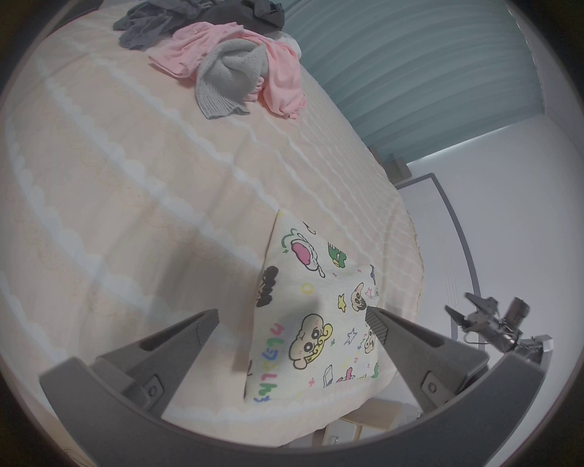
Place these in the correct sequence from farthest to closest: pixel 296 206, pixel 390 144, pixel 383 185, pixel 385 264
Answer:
1. pixel 390 144
2. pixel 383 185
3. pixel 385 264
4. pixel 296 206

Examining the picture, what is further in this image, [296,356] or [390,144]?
[390,144]

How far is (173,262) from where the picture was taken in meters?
0.104

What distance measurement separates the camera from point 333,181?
1.173ft

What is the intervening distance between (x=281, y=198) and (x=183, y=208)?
0.413 feet

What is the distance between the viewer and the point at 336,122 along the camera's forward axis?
65.1 cm

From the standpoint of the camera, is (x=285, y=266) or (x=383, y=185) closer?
(x=285, y=266)

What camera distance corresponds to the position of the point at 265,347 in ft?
0.325

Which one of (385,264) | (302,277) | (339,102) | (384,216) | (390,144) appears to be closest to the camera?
(302,277)

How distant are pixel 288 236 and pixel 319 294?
7.2cm

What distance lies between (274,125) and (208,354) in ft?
1.101

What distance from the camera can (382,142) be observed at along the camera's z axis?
1295mm

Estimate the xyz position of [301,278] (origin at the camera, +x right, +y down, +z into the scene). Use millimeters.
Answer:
(9, 42, 141)

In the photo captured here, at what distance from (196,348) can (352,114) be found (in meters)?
1.632

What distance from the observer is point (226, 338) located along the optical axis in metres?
0.113

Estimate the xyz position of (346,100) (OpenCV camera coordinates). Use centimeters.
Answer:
(45.7, -110.8, 102.5)

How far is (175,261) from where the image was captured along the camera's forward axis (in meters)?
0.105

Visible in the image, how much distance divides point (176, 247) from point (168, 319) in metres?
0.056

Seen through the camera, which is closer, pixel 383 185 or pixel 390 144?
pixel 383 185

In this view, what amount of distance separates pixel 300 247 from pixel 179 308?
126 millimetres

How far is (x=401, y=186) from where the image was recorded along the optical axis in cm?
128.7

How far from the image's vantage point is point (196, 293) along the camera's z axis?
110 mm

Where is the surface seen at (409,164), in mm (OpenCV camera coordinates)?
(1239, -730, 1333)
